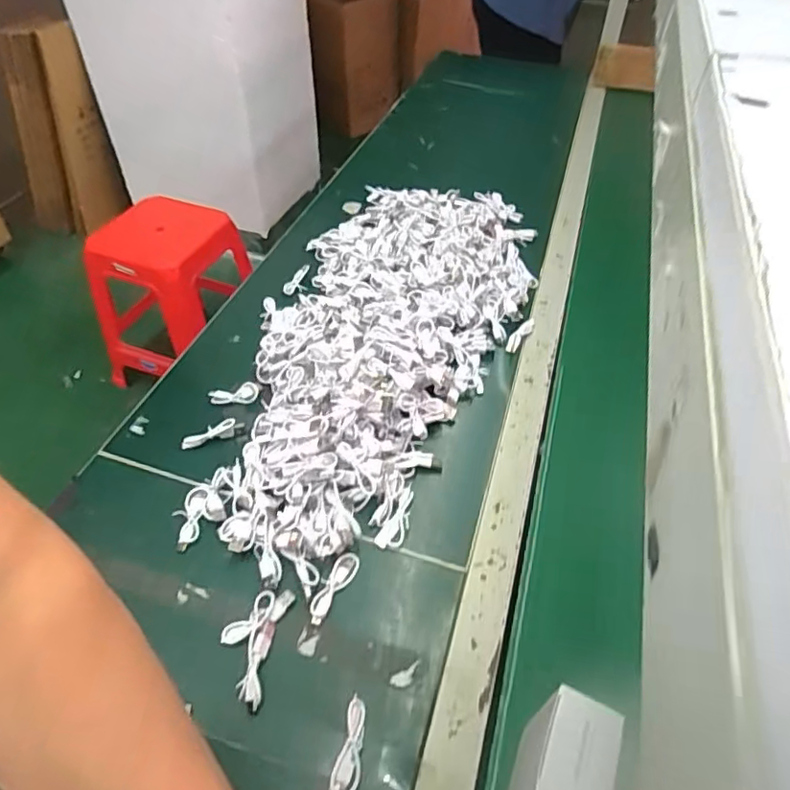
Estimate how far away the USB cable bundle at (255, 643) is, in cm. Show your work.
Edge pixels: (288, 590), (249, 710)
Physical span ≈ 10.3 cm
Apparent span = √((288 − 249)² + (710 − 590)²) = 126 px
Focal length ≈ 570 px
Distance = focal length × physical span / apparent span = 570 × 10.3 / 126 = 46.6 cm
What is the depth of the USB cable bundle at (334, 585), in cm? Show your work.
Edge pixels: (356, 554), (310, 623)
Physical span ≈ 7.3 cm
Apparent span = √((356 − 310)² + (623 − 554)²) = 83 px
Distance = focal length × physical span / apparent span = 570 × 7.3 / 83 = 50.1 cm
